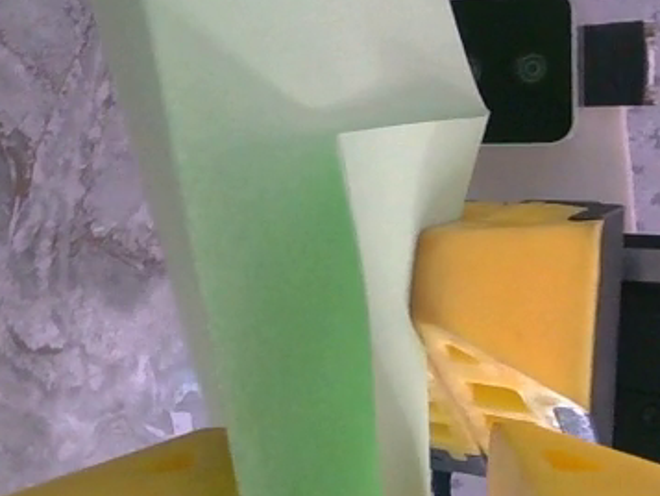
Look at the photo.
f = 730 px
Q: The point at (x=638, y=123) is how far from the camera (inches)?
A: Depth: 26.5 inches.
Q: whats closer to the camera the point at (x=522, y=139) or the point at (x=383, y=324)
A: The point at (x=383, y=324), it seems.
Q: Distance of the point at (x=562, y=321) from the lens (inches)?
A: The camera is 4.8 inches from the point at (x=562, y=321).
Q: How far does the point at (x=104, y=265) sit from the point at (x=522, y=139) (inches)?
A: Roughly 10.3 inches in a straight line.
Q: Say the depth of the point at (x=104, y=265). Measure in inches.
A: 15.3 inches or so.
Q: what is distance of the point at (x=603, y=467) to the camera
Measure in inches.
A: It's roughly 3.0 inches from the lens.
